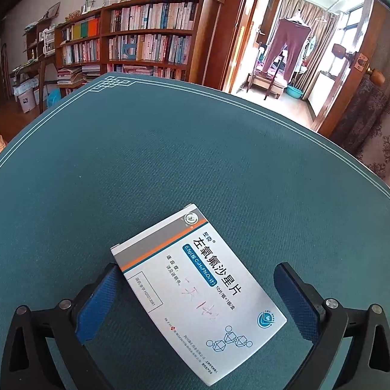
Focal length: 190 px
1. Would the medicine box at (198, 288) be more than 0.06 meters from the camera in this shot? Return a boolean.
True
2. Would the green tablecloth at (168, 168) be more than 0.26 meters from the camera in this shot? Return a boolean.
False
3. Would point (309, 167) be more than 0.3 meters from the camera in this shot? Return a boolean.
False
